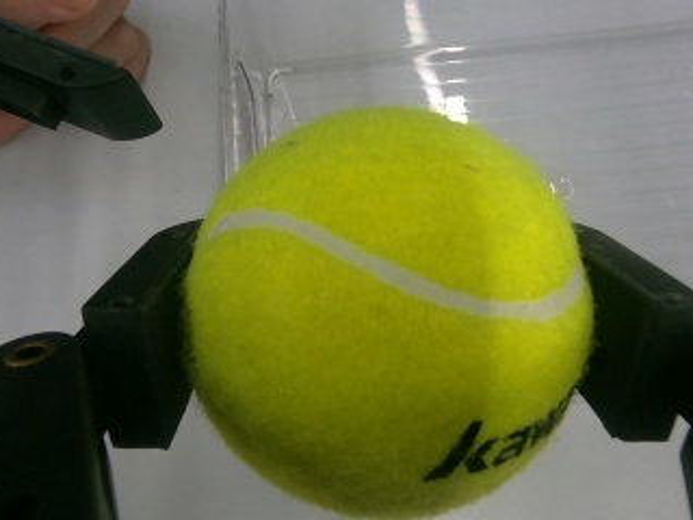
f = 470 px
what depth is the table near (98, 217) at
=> Approx. 0.217 meters.
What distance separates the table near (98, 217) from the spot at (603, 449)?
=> Approx. 0.242 meters.
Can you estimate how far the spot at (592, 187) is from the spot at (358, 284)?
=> Approx. 0.183 meters.
